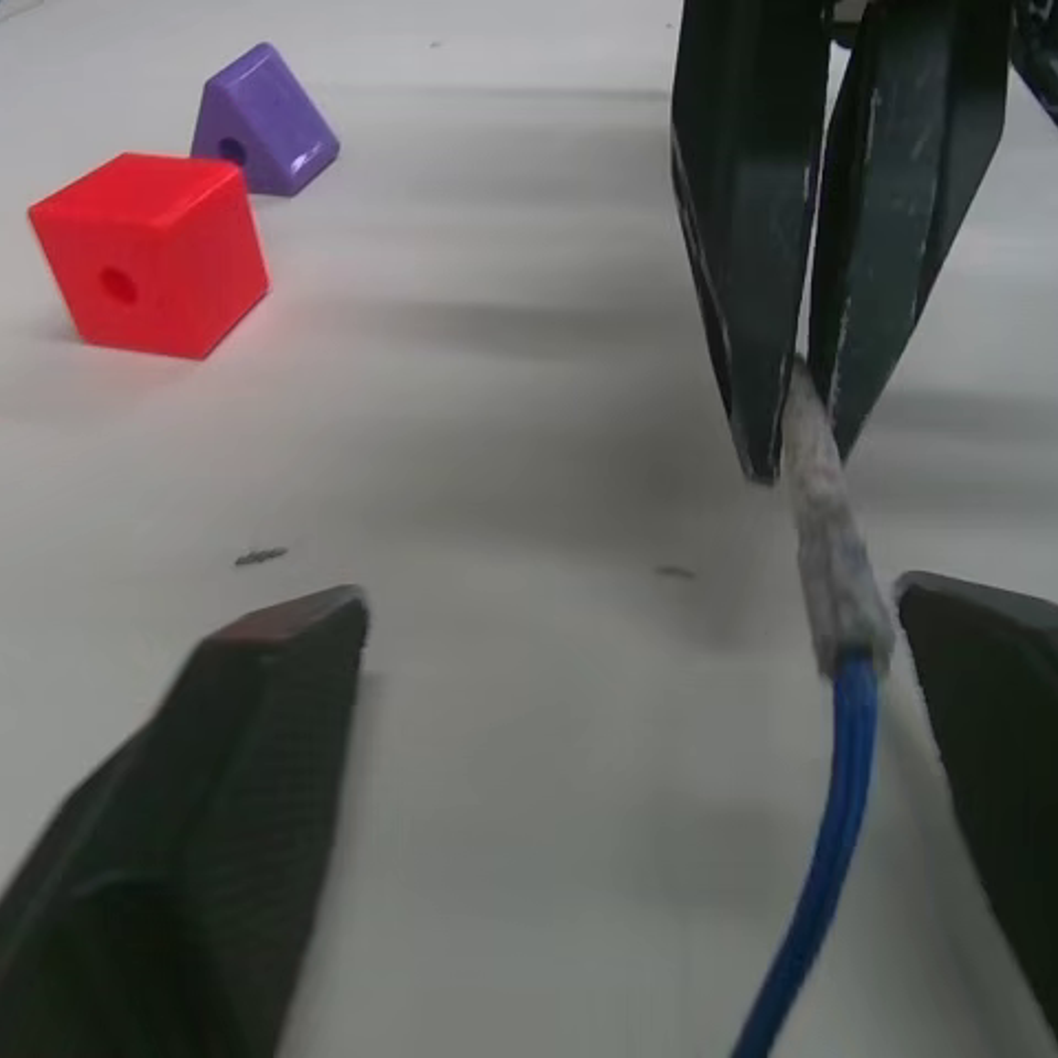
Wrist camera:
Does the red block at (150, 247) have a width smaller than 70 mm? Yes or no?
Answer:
Yes
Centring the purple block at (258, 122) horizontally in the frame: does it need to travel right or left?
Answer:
Right
